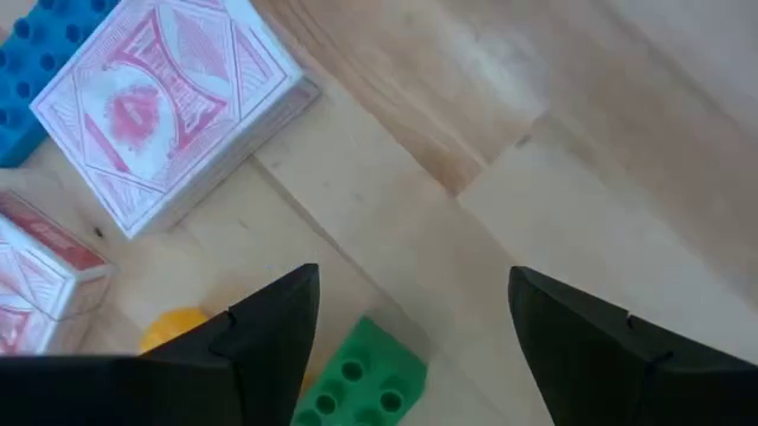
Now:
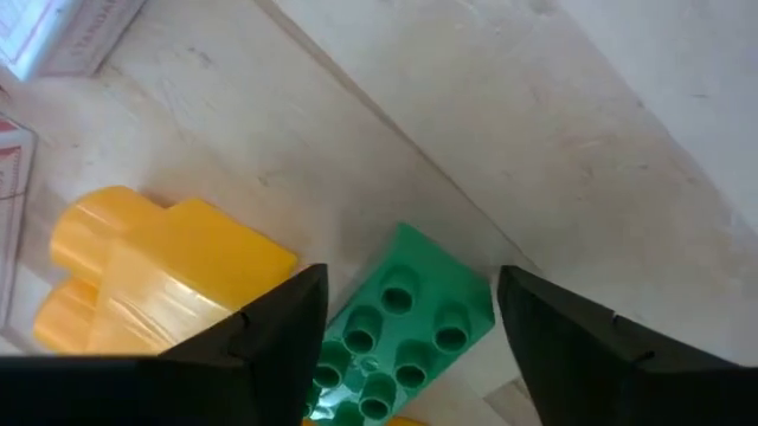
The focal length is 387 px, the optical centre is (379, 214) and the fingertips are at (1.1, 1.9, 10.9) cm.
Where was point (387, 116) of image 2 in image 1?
[357, 264]
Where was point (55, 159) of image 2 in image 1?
[126, 285]
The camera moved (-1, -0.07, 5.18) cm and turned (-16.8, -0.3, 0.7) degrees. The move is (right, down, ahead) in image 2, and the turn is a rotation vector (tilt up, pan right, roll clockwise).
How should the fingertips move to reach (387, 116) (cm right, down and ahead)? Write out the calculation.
In image 1: (357, 264)
Lens distortion: small
Without the rotation = (357, 264) rotated by (16.8, 0.3, -0.7) degrees = (359, 150)
Parallax in y = 150 - 116 = 34 px
Pixels from centre = 150 - 214 = -64 px
Depth = (focal length * move down - pixels from centre * move ahead) / parallax = (387 * (-0.07) - (-64) * 5.18) / 34 = (-27.09 - (-331.52)) / 34 = 304.43 / 34 = 9.0 cm
Right of the camera = (x - centre x) * depth / focal length = (387 - 379) * 9.0 / 387 = 0.2 cm
Down from the camera = (y - centre y) * depth / focal length = (116 - 214) * 9.0 / 387 = -2.3 cm
From the fingertips = (right, down, depth) - fingertips = (0.2, -2.3, 9.0) - (1.1, 1.9, 10.9) = (-0.9, -4.2, -1.9) cm
Would the fingertips close on that exact spot? no
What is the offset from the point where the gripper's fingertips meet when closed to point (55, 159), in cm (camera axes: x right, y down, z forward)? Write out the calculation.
In image 1: (126, 285)
Lens distortion: small
Without the rotation = (126, 285) rotated by (16.8, 0.3, -0.7) degrees = (132, 174)
Parallax in x = 132 - 55 = 77 px
Pixels from centre = 132 - 379 = -247 px
Depth = (focal length * move right - pixels from centre * move ahead) / parallax = (387 * (-1) - (-247) * 5.18) / 77 = (-387 - (-1279.46)) / 77 = 892.46 / 77 = 11.6 cm
Right of the camera ~ -9.9 cm
Down from the camera ~ -1.7 cm
From the fingertips = (right, down, depth) - fingertips = (-9.9, -1.7, 11.6) - (1.1, 1.9, 10.9) = (-11.0, -3.6, 0.7) cm
Would the fingertips close on that exact spot? no
